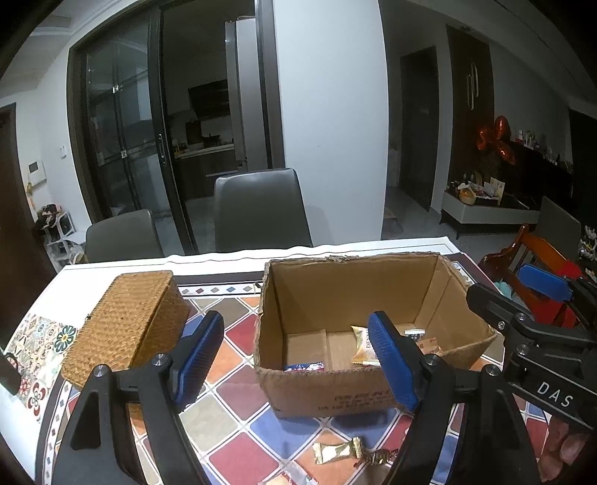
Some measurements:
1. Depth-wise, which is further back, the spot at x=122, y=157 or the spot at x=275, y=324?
The spot at x=122, y=157.
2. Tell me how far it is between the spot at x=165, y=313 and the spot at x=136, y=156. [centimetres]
144.4 centimetres.
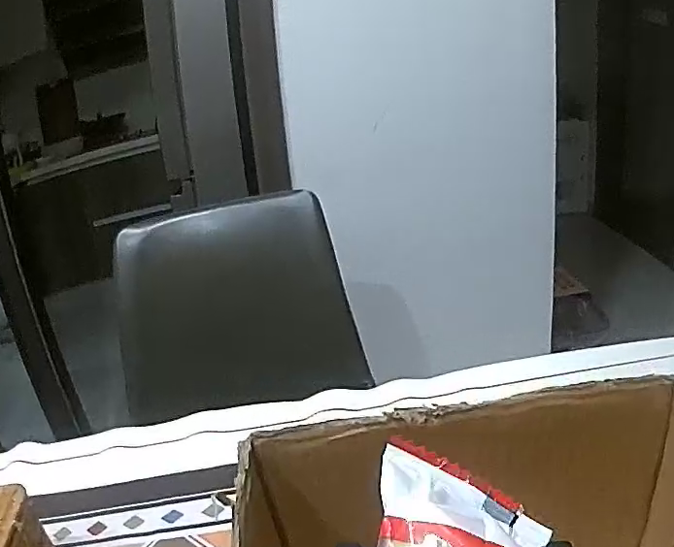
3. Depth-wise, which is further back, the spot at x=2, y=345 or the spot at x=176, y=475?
The spot at x=2, y=345.
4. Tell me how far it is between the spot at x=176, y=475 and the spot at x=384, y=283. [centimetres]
93.3 centimetres.
